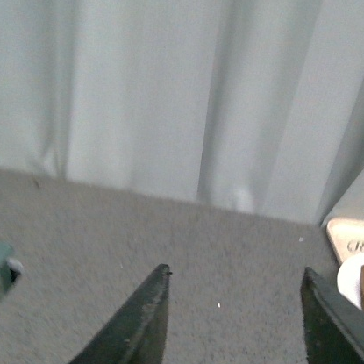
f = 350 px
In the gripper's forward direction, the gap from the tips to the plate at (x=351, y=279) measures eleven inches.
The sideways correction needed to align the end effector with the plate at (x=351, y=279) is seven inches right.
